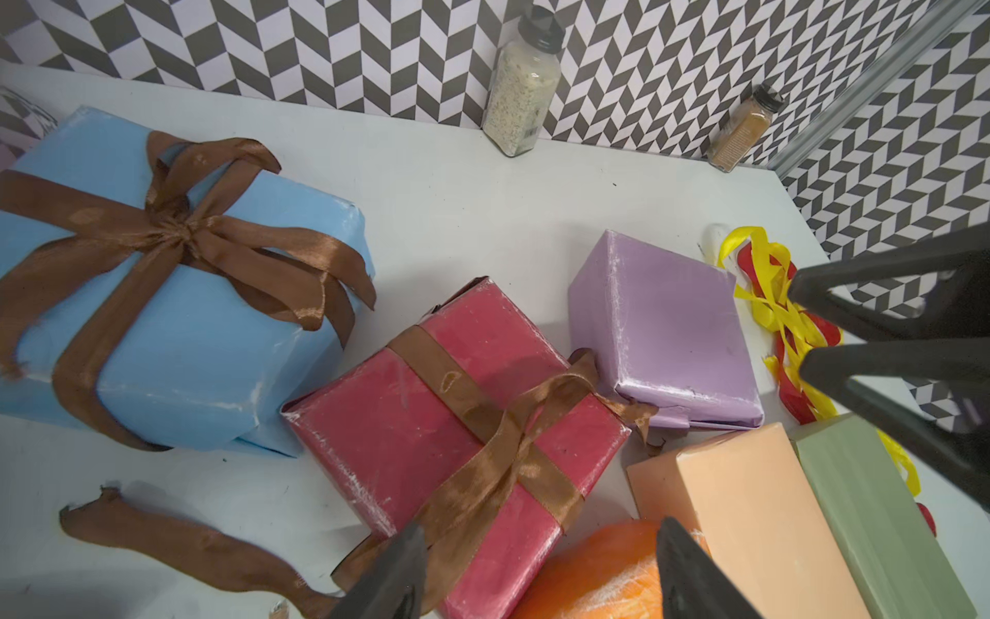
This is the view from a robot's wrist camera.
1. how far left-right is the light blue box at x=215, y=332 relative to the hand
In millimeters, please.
Just about 140 millimeters to the left.
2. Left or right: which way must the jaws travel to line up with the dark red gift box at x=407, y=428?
Left, as far as I can tell.
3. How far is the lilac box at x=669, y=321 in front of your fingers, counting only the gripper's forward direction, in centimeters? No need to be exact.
Something like 19 centimeters.
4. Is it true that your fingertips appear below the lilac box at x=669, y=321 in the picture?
Yes.
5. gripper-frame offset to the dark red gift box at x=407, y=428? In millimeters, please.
Go 55 millimeters to the left, 39 millimeters down and 75 millimeters forward.
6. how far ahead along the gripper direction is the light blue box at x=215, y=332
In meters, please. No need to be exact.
0.08 meters.
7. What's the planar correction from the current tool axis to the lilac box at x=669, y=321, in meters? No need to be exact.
To center the lilac box at x=669, y=321 on the tool axis, the gripper moves 0.12 meters to the right and 0.04 meters down.
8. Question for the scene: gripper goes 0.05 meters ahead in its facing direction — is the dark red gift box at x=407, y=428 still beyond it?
yes
